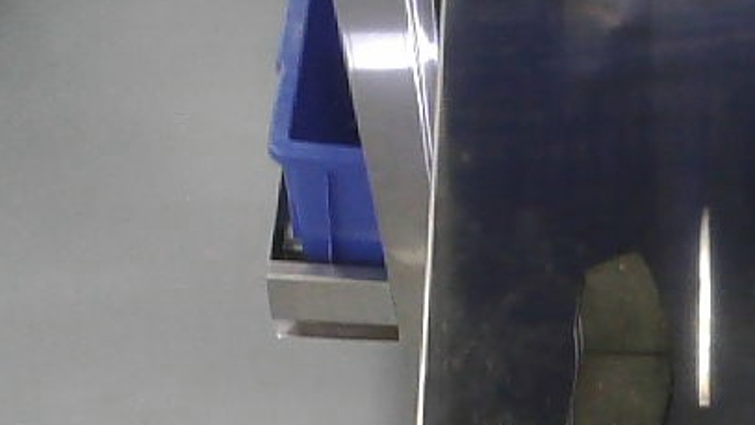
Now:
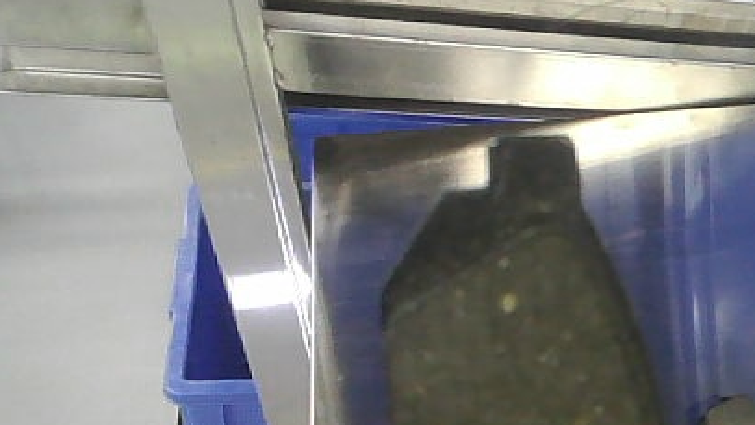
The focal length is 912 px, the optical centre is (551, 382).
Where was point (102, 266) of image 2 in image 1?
[210, 8]
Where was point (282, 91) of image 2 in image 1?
out of view
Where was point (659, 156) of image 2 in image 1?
out of view
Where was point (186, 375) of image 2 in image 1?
[291, 135]
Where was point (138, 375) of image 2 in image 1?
[241, 131]
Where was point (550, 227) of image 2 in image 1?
moved
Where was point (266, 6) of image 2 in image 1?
out of view
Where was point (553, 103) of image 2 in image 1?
out of view
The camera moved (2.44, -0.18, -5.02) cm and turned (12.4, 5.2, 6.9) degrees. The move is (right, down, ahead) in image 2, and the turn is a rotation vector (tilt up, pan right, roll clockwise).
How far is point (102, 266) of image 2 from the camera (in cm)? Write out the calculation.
Same point in image 1: (210, 8)
Lens distortion: small
With the camera's turn undone = (210, 8) rotated by (-12.4, -5.2, -6.9) degrees = (104, 259)
Parallax in y = 259 - 266 = -7 px, too small to triangulate
Estimated depth ≈ 183.1 cm
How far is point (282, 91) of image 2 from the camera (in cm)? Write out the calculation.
Same point in image 1: out of view, so can't triangulate
Estimated depth ≈ 59.2 cm
